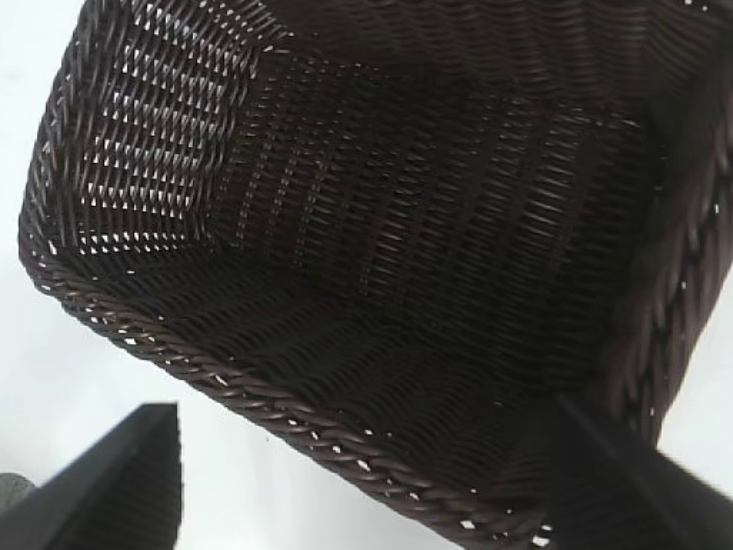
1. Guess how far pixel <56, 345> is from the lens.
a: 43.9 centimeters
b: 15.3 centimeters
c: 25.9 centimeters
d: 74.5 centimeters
a
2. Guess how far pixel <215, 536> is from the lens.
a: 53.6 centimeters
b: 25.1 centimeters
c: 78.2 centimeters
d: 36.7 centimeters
d
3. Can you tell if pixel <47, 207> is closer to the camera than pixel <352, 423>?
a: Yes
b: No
b
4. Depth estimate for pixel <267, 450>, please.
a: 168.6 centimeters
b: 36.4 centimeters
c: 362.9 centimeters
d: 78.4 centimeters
b
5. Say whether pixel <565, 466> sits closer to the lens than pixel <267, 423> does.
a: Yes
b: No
a
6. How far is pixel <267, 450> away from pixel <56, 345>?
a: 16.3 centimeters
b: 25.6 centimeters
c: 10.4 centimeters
a
